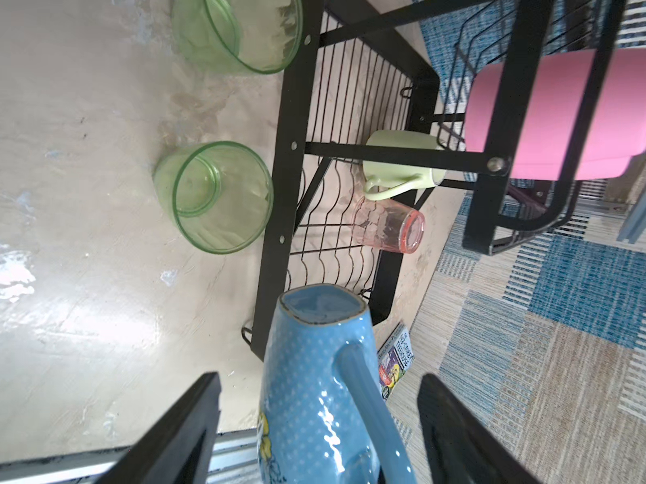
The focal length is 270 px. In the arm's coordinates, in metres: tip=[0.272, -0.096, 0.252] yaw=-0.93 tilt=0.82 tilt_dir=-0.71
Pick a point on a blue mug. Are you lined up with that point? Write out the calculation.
Blue mug: at (327, 429)
Spot straight below the gripper: (136, 237)
Gap right in the picture ≈ 0.021 m
Gap up in the picture ≈ -0.051 m
Picture right, in the arm's axes = (cos(yaw), sin(yaw)) = (cos(-0.93), sin(-0.93)) = (0.598, -0.802)
Picture up, in the arm's axes = (-sin(yaw), cos(yaw)) = (0.802, 0.598)
Move = gap right · picture right + gap up · picture up = 0.021 · (0.598, -0.802) + (-0.051) · (0.802, 0.598) = (-0.028, -0.047) m
Target = tip + move = (0.272, -0.096) + (-0.028, -0.047) = (0.244, -0.143) m
Distance to move = √((-0.028)² + (-0.047)²) = 0.055 m
Lined up (within 0.02 m)? 0.055 ≥ 0.02, so no
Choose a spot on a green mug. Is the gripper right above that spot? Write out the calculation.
Green mug: at (402, 178)
Spot straight below the gripper: (136, 237)
Gap right in the picture ≈ 0.313 m
Gap up in the picture ≈ 0.030 m
Picture right, in the arm's axes = (cos(yaw), sin(yaw)) = (cos(-0.93), sin(-0.93)) = (0.598, -0.802)
Picture up, in the arm's axes = (-sin(yaw), cos(yaw)) = (0.802, 0.598)
Move = gap right · picture right + gap up · picture up = 0.313 · (0.598, -0.802) + 0.030 · (0.802, 0.598) = (0.211, -0.233) m
Target = tip + move = (0.272, -0.096) + (0.211, -0.233) = (0.483, -0.329) m
Distance to move = √(0.211² + (-0.233)²) = 0.314 m
Lined up (within 0.02 m)? 0.314 ≥ 0.02, so no
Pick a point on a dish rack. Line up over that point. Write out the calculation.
Dish rack: at (359, 83)
Spot straight below the gripper: (136, 237)
Gap right in the picture ≈ 0.306 m
Gap up in the picture ≈ 0.155 m
Picture right, in the arm's axes = (cos(yaw), sin(yaw)) = (cos(-0.93), sin(-0.93)) = (0.598, -0.802)
Picture up, in the arm's axes = (-sin(yaw), cos(yaw)) = (0.802, 0.598)
Move = gap right · picture right + gap up · picture up = 0.306 · (0.598, -0.802) + 0.155 · (0.802, 0.598) = (0.307, -0.153) m
Target = tip + move = (0.272, -0.096) + (0.307, -0.153) = (0.579, -0.249) m
Distance to move = √(0.307² + (-0.153)²) = 0.343 m
Lined up before moving (within 0.02 m)? 0.343 ≥ 0.02, so no
